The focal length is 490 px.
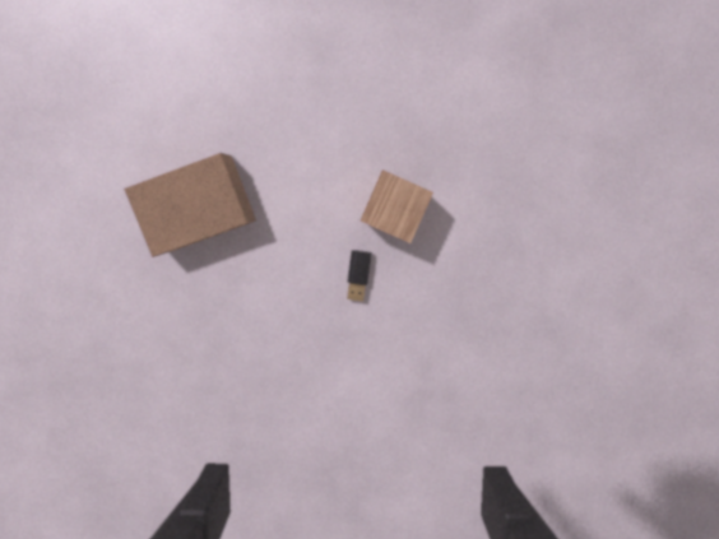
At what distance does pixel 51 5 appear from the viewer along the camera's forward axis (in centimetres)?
33.0

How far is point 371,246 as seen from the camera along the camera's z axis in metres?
0.352

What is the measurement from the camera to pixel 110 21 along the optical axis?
1.086ft

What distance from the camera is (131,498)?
1.269ft

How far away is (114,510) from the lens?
15.30 inches

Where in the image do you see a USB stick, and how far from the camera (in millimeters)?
(358, 274), 345 millimeters

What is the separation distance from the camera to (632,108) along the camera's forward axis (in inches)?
13.18

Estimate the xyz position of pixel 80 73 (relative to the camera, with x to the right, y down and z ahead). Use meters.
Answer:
(-0.191, -0.135, 0.337)

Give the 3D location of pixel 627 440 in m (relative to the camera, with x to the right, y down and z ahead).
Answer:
(0.200, 0.127, 0.372)

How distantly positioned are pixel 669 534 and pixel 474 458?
6.41 inches

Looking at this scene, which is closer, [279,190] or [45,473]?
[279,190]

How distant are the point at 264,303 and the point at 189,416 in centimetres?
10.6

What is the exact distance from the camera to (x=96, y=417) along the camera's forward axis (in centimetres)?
37.6

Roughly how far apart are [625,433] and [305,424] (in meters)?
0.239

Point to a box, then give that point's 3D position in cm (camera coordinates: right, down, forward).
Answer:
(190,204), at (-11.0, -4.3, 32.2)

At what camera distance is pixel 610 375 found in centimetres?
36.5

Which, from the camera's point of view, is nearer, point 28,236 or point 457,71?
point 457,71

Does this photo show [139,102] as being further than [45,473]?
No

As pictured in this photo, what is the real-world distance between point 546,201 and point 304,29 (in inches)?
7.98

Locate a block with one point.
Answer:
(397, 205)
